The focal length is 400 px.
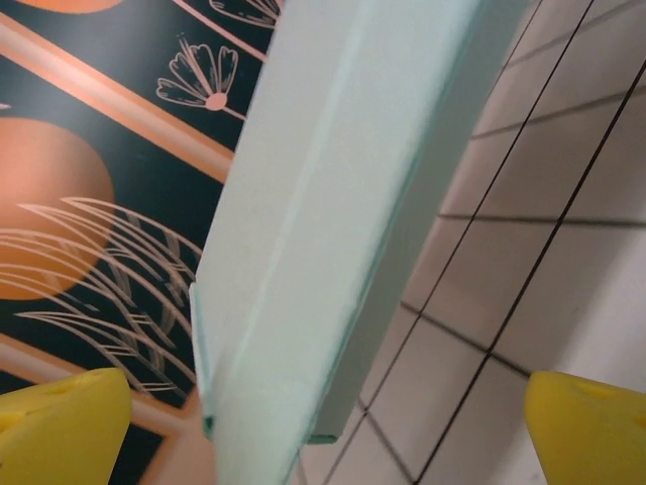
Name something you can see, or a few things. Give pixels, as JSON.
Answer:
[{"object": "box", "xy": [323, 202]}]

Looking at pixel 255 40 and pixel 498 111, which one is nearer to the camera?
pixel 498 111

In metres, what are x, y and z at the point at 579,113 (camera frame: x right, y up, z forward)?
(0.198, 0.100, 0.302)

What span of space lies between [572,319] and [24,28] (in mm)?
640

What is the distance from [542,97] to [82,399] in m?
0.41

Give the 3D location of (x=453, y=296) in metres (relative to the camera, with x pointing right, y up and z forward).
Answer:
(0.109, -0.042, 0.327)

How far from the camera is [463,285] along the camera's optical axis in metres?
0.32

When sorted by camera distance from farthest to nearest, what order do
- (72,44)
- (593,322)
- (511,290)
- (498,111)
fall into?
1. (72,44)
2. (498,111)
3. (511,290)
4. (593,322)

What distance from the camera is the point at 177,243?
53.9 cm

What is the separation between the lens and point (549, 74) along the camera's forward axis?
1.208 feet

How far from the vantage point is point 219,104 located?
0.53 m

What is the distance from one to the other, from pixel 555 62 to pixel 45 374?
0.69 m

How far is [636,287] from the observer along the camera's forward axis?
7.73 inches

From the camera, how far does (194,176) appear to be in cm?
53.6

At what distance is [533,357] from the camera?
0.23 metres

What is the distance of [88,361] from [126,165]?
266 mm

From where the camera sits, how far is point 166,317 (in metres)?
0.55

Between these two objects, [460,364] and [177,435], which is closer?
[460,364]
